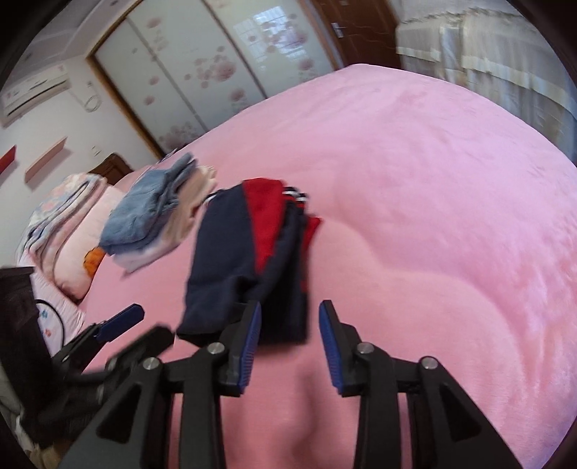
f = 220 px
Q1. Please report the distance between the lens and the point at (x=175, y=126).
A1. 1.858 m

Q2. Now determine: the pink bed @ (x=433, y=180) or the point at (x=130, y=153), which is farther from the camera?
A2. The point at (x=130, y=153)

Q3. How far away from the viewer does the point at (x=188, y=114) sit?
A3. 1.768 m

Q4. which is nearer, the point at (x=387, y=204) or the point at (x=388, y=362)
A4. The point at (x=388, y=362)

